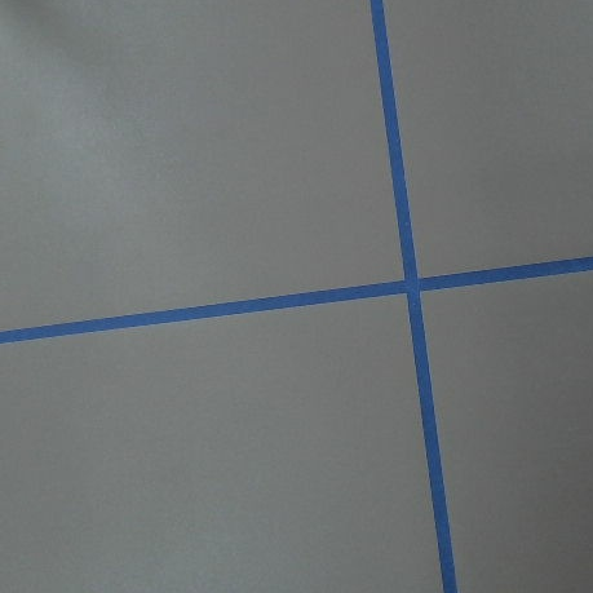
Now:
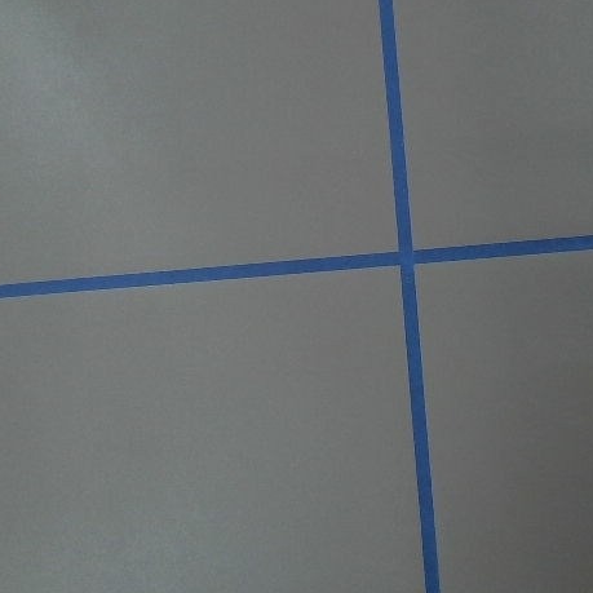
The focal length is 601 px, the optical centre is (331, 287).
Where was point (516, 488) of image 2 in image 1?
[528, 503]
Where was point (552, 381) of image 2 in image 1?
[557, 398]
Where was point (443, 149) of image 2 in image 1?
[442, 183]
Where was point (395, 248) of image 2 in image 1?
[402, 277]
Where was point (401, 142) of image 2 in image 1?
[402, 179]
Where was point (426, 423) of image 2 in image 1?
[439, 442]
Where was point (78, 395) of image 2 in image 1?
[114, 426]
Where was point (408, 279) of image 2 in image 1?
[415, 306]
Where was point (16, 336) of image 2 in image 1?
[57, 372]
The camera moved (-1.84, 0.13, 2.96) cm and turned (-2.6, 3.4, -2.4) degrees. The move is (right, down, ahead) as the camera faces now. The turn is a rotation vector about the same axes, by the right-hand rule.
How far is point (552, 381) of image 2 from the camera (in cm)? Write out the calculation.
Match in image 1: (557, 398)
Lens distortion: small
Without the rotation = (557, 398) rotated by (2.6, -3.4, 2.4) degrees = (512, 376)
Shift in x = 512 − 552 = -40 px
Pixels from centre = 512 − 331 = 181 px
Depth = (focal length × move right − pixels from centre × move ahead) / shift = (601 × (-1.84) − 181 × 2.96) / (-40) = (-1105.84 − 535.76) / (-40) = -1641.6 / (-40) = 41.0 cm
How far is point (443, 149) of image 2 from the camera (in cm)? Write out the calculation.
Match in image 1: (442, 183)
Lens distortion: small
Without the rotation = (442, 183) rotated by (2.6, -3.4, 2.4) degrees = (411, 160)
Shift in x = 411 − 443 = -32 px
Pixels from centre = 411 − 331 = 80 px
Depth = (focal length × move right − pixels from centre × move ahead) / shift = (601 × (-1.84) − 80 × 2.96) / (-32) = (-1105.84 − 236.8) / (-32) = -1342.64 / (-32) = 42.0 cm
